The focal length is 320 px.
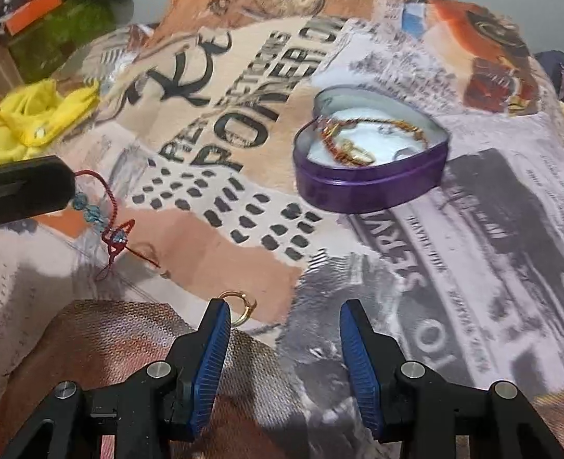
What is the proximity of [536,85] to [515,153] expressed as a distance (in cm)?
25.6

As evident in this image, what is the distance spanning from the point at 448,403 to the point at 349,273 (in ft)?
0.328

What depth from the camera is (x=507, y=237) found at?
0.159 meters

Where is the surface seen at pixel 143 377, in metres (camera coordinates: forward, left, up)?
(0.073, 0.037, -0.039)

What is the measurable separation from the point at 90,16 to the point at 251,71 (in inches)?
60.92

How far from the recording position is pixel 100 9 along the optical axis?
3.828ft

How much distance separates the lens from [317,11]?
0.465m

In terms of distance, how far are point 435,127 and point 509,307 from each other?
12.0 cm

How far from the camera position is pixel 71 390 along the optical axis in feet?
0.206

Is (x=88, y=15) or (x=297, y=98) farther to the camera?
(x=88, y=15)

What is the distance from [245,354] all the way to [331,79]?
225 millimetres

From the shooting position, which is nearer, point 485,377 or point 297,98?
point 485,377

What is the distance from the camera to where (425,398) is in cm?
6.5

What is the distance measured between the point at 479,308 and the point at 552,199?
4.77 inches

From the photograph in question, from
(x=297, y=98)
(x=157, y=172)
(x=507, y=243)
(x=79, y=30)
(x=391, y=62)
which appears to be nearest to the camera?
(x=507, y=243)

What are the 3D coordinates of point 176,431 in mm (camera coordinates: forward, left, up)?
(64, 26, -49)

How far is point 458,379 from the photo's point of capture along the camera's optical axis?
116mm

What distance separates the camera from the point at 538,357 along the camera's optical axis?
110 millimetres

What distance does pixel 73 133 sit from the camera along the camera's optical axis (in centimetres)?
27.7

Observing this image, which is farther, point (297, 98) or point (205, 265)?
point (297, 98)

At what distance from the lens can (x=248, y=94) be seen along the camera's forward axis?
264 mm

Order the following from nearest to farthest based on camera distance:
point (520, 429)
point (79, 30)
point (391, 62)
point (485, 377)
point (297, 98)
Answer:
point (520, 429), point (485, 377), point (297, 98), point (391, 62), point (79, 30)

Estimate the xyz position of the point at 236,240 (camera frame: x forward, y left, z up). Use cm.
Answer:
(17.9, 2.5, -0.6)
